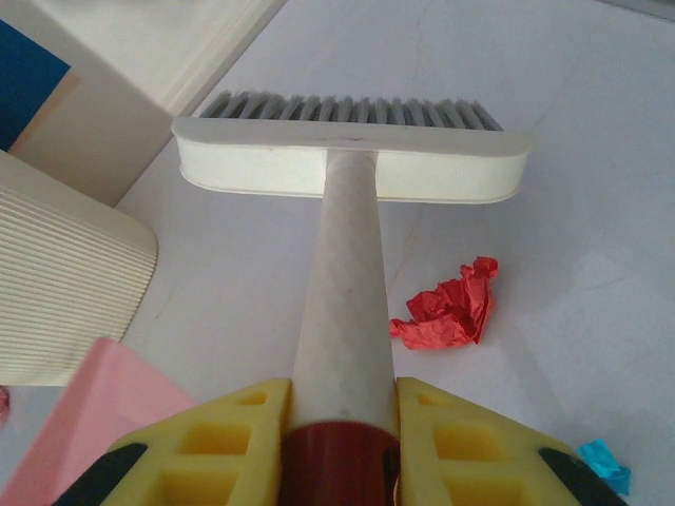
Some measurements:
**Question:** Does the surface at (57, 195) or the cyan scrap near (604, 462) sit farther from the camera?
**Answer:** the surface at (57, 195)

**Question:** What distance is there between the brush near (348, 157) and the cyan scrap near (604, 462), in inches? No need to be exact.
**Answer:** 7 in

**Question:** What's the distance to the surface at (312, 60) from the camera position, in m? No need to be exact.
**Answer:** 0.44 m

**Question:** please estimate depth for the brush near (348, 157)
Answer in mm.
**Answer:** 155 mm

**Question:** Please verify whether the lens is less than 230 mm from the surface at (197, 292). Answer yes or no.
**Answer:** no

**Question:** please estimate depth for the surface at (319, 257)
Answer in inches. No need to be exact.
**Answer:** 5 in

